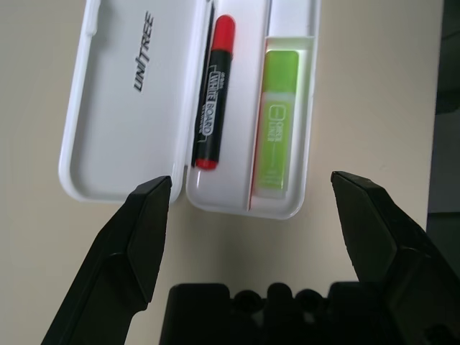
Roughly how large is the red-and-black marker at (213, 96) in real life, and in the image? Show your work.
Actual span ≈ 12.4 cm
Opposite edges: (204, 169), (224, 15)
Apparent span = √((224 - 204)² + (169 - 15)²) = 155 px
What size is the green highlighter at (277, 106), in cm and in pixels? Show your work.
Actual span ≈ 11.4 cm
Opposite edges: (269, 198), (282, 50)
Apparent span = √((282 - 269)² + (198 - 50)²) = 149 px
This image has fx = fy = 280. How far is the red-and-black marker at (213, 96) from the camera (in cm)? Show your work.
Depth = focal length · actual span / apparent span = 280 · 12.4 / 155 = 22.4 cm
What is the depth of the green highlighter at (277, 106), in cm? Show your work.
Depth = focal length · actual span / apparent span = 280 · 11.4 / 149 = 21.4 cm
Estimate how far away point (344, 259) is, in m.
0.198
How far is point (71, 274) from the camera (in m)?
0.228
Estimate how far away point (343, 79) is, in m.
0.216
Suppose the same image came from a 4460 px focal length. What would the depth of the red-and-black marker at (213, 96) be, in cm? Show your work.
Depth = focal length · actual span / apparent span = 4460 · 12.4 / 155 = 356.8 cm
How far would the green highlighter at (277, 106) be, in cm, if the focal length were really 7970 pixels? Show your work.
Depth = focal length · actual span / apparent span = 7970 · 11.4 / 149 = 609.8 cm
